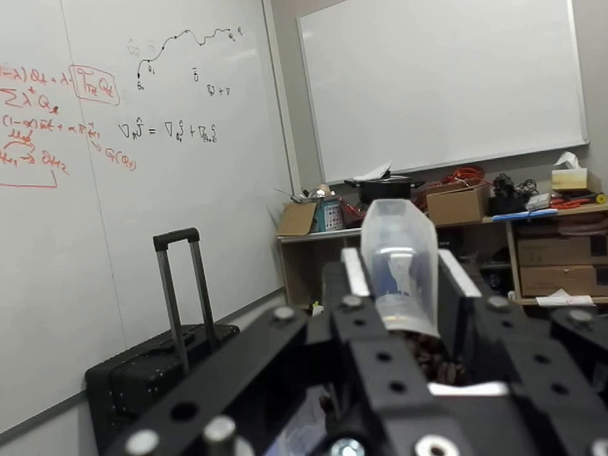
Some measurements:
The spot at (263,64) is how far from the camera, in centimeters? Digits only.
299.1

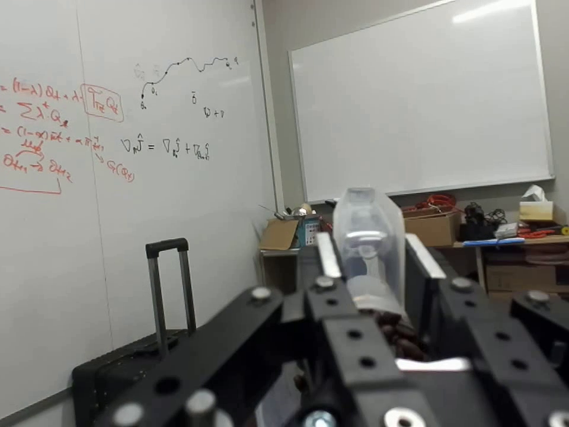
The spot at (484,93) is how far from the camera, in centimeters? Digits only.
224.2

